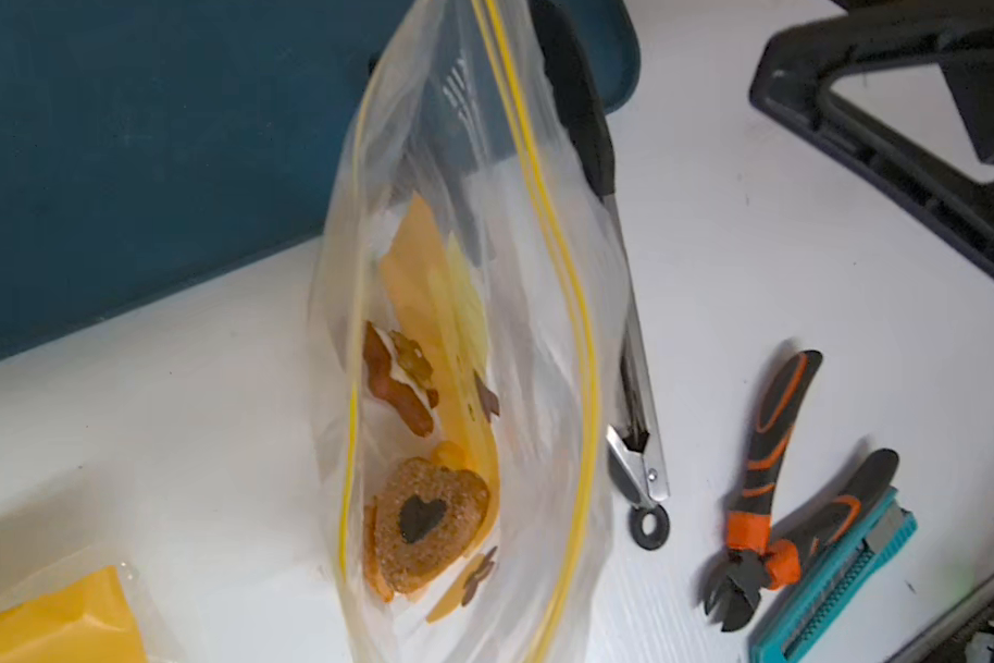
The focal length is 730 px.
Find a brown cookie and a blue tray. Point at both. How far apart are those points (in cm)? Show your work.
Brown cookie: at (434, 501), depth ≈ 28.4 cm
Blue tray: at (50, 101), depth ≈ 28.3 cm
Offset across the image ≈ 20.9 cm
Depth offset = 28.4 − 28.3 = 0.1 cm
Total distance = √(offset across the image² + depth offset²) = √(20.9² + 0.1²) = 20.9 cm
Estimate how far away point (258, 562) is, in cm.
29.8
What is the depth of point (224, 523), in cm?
29.4
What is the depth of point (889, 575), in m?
0.438
